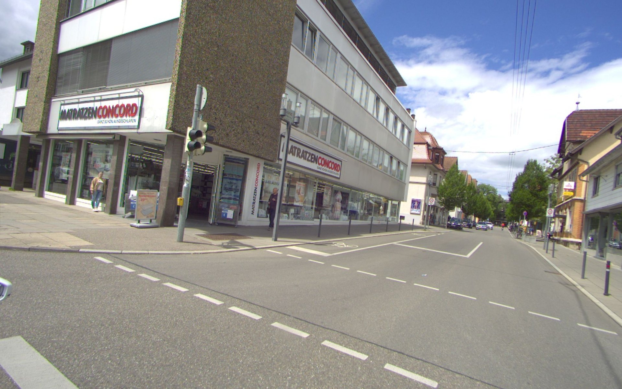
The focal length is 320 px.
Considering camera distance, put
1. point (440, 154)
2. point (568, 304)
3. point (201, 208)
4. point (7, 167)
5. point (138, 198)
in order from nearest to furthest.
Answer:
point (568, 304)
point (138, 198)
point (201, 208)
point (7, 167)
point (440, 154)

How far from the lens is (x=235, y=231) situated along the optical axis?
449 inches

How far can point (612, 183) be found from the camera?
18.5m

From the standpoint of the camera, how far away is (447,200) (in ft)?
129

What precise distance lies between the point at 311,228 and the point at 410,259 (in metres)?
6.55

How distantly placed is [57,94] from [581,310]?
19.9 meters

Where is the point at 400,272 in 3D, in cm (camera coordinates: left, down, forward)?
(-227, 172, 827)

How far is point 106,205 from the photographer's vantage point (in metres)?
12.4

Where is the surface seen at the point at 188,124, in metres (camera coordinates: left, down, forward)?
(3.79, -2.30, 9.79)

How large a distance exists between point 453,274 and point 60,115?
16.6m

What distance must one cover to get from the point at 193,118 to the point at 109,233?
3.60m

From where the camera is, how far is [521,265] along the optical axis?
1292cm

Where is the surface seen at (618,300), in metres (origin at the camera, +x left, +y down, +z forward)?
(-7.79, 2.38, 8.13)

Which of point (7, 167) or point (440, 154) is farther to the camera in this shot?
point (440, 154)

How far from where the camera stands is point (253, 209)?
44.5 ft

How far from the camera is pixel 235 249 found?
27.8 feet

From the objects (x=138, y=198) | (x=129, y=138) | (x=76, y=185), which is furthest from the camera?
(x=76, y=185)

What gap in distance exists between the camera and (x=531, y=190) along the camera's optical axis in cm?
3506

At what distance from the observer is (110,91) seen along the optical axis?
1176 centimetres

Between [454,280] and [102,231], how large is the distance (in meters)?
9.10

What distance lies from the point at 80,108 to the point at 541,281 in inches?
698

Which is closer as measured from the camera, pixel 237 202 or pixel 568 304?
pixel 568 304

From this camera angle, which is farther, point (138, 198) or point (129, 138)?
point (129, 138)
